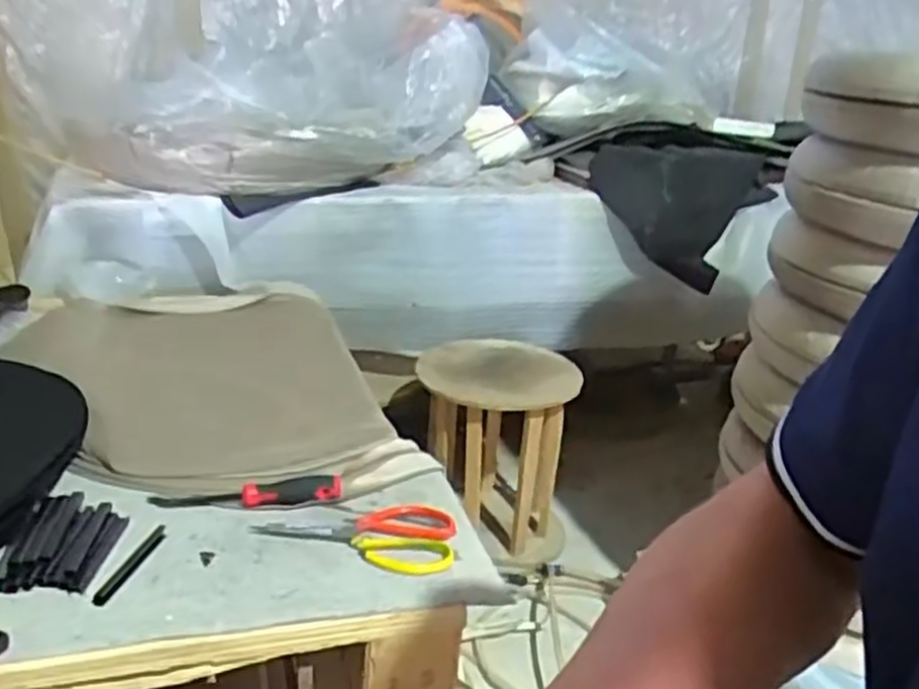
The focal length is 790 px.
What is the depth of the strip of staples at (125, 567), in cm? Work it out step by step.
Opposite edges: (164, 527), (94, 605)
Real size ≈ 9.7 cm
Size in the image = √((164 − 94)² + (605 − 527)²) = 105 px
Depth = focal length × real size ÷ size in the image = 790 × 9.7 ÷ 105 = 73.0 cm
